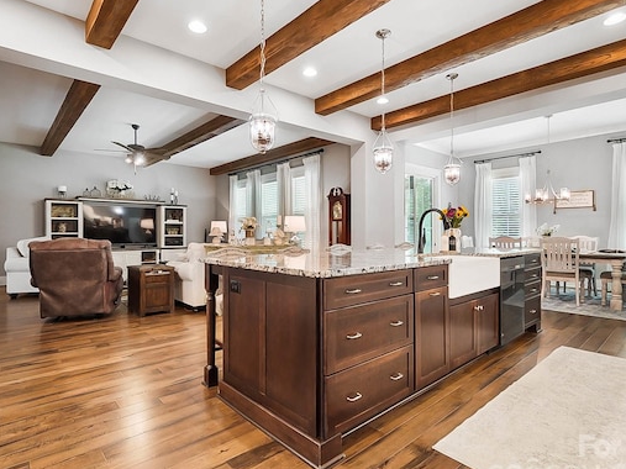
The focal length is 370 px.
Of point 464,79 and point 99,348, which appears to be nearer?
point 99,348

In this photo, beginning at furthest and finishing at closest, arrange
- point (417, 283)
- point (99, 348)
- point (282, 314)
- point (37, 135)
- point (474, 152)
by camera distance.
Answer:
1. point (474, 152)
2. point (37, 135)
3. point (99, 348)
4. point (417, 283)
5. point (282, 314)

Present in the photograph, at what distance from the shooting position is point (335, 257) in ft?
8.42

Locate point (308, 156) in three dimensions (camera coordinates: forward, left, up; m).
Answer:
(7.49, 0.10, 1.58)

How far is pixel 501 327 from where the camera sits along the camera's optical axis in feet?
10.7

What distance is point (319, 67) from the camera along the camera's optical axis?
419 centimetres

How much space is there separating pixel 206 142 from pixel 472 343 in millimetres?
6324

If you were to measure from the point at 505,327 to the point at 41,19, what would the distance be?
477 cm

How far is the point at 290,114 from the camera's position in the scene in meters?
4.94

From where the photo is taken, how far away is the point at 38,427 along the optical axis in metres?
2.01

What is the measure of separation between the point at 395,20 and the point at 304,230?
4.16 metres

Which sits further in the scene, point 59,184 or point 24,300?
point 59,184

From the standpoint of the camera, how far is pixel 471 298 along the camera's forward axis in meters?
2.86

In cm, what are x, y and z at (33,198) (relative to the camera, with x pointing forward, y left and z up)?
(791, 600, 78)

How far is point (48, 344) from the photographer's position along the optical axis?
3529mm

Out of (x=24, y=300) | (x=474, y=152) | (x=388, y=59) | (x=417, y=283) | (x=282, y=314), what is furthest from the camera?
(x=474, y=152)

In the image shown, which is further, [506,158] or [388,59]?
[506,158]

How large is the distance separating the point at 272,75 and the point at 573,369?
415 cm

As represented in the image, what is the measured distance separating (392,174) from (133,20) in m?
4.23

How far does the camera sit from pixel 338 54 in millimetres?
3917

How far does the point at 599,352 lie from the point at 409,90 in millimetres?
3592

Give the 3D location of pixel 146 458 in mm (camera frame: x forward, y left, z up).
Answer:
(1738, 801, -1078)

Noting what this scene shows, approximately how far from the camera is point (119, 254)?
8.29 metres
